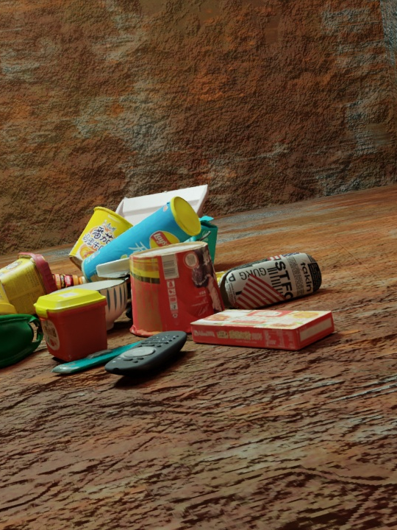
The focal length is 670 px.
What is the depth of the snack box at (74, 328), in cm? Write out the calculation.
Edges: (69, 287), (69, 361)
Actual size across the view ≈ 9.3 cm
Size in the image = 361 - 287 = 74 px
Depth = focal length * actual size / size in the image = 670 * 9.3 / 74 = 84.2 cm
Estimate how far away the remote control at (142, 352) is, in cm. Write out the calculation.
Edges: (109, 373), (187, 334)
Actual size across the view ≈ 9.4 cm
Size in the image = sqrt((187 - 109)^2 + (373 - 334)^2) = 87 px
Depth = focal length * actual size / size in the image = 670 * 9.4 / 87 = 72.4 cm
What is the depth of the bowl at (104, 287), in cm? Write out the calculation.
Edges: (63, 288), (127, 288)
Actual size across the view ≈ 9.3 cm
Size in the image = 127 - 63 = 64 px
Depth = focal length * actual size / size in the image = 670 * 9.3 / 64 = 97.4 cm
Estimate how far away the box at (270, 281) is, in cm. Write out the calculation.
Edges: (220, 294), (319, 268)
Actual size across the view ≈ 15.2 cm
Size in the image = sqrt((319 - 220)^2 + (294 - 268)^2) = 102 px
Depth = focal length * actual size / size in the image = 670 * 15.2 / 102 = 99.8 cm
